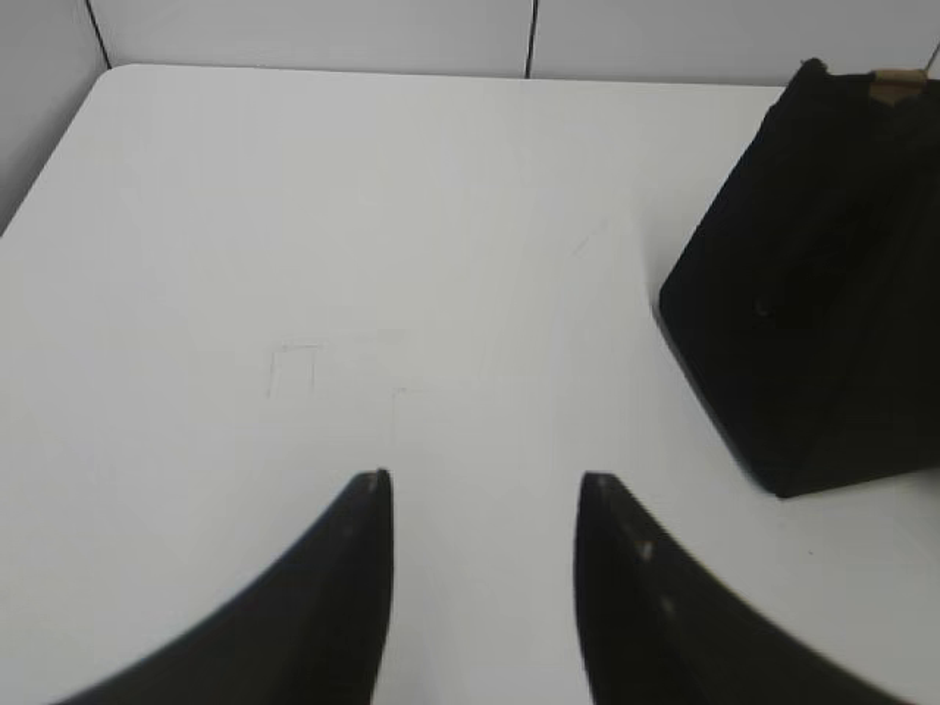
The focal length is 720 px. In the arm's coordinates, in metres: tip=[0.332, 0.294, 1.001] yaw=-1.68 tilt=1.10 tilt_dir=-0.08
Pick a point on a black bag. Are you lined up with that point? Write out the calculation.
Black bag: at (817, 279)
Where the gripper would land if lowered straight down: below the picture
Error right in the picture: about 0.163 m
Error up in the picture: about 0.209 m
Picture right, in the arm's axes = (cos(yaw), sin(yaw)) = (cos(-1.68), sin(-1.68)) = (-0.109, -0.994)
Picture up, in the arm's axes = (-sin(yaw), cos(yaw)) = (0.994, -0.109)
Move = error right * picture right + error up * picture up = 0.163 * (-0.109, -0.994) + 0.209 * (0.994, -0.109) = (0.190, -0.185) m
Goal = tip + move = (0.332, 0.294) + (0.190, -0.185) = (0.522, 0.109) m
Distance to move = sqrt(0.190^2 + (-0.185)^2) = 0.265 m
Lined up (within 0.02 m)? 0.265 >= 0.02, so no
